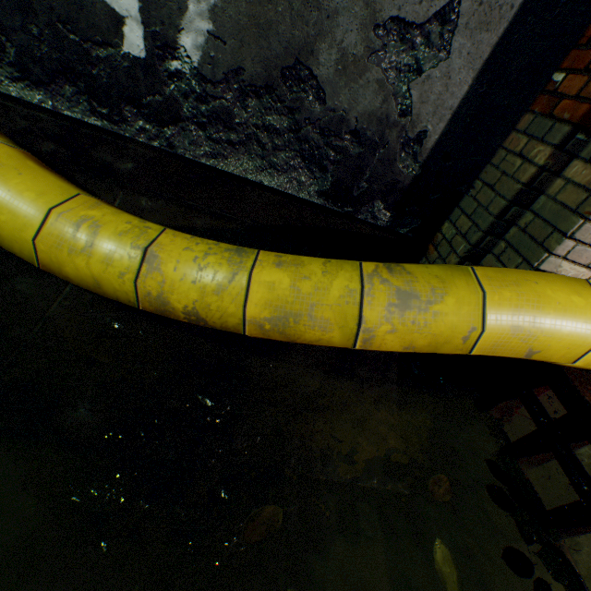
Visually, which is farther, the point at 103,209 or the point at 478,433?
the point at 478,433

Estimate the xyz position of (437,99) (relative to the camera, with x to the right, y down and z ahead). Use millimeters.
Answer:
(771, -1067, 1607)

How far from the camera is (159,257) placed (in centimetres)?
122

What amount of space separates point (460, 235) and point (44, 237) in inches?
84.3

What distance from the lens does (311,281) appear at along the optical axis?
1.20 meters

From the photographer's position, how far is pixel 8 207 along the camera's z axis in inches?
48.1

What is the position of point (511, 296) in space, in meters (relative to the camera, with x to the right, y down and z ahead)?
(0.86, 0.01, 1.17)

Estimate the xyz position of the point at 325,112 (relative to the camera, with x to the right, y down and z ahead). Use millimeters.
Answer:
(169, -1030, 1660)

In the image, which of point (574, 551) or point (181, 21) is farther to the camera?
point (574, 551)

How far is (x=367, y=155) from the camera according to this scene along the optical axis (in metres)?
1.80

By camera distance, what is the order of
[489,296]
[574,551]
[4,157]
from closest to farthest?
[489,296] → [4,157] → [574,551]

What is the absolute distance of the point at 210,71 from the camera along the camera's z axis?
61.2 inches

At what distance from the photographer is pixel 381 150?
178 centimetres

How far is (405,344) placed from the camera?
4.09 ft

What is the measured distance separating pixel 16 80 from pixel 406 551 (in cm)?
307

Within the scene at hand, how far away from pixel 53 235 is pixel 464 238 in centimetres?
210

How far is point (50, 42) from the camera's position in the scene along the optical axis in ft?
4.90

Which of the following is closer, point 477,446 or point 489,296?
point 489,296

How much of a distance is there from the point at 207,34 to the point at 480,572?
2.85 metres

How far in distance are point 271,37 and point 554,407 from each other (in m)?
2.93

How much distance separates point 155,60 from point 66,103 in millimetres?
596

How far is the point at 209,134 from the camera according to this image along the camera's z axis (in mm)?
1749

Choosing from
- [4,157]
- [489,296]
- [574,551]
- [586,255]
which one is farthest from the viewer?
[574,551]
